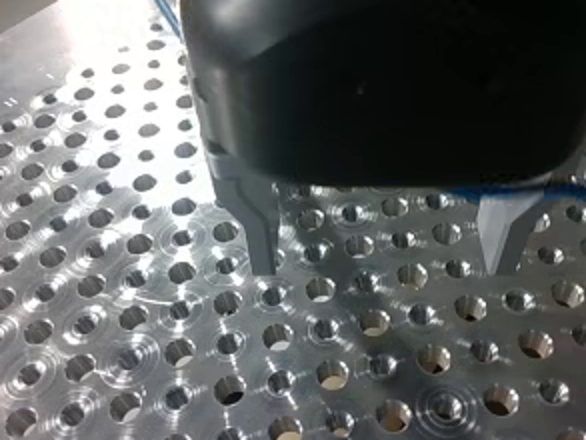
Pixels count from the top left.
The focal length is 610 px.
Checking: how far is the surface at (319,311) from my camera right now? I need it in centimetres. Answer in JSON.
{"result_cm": 18.0}

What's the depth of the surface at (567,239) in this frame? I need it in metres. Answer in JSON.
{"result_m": 0.184}

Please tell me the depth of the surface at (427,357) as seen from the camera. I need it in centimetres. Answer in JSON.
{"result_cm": 16.9}

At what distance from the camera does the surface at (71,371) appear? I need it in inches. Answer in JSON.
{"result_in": 7.1}

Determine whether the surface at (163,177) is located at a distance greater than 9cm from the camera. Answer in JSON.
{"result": true}

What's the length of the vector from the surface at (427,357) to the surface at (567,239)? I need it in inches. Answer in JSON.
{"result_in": 2.3}

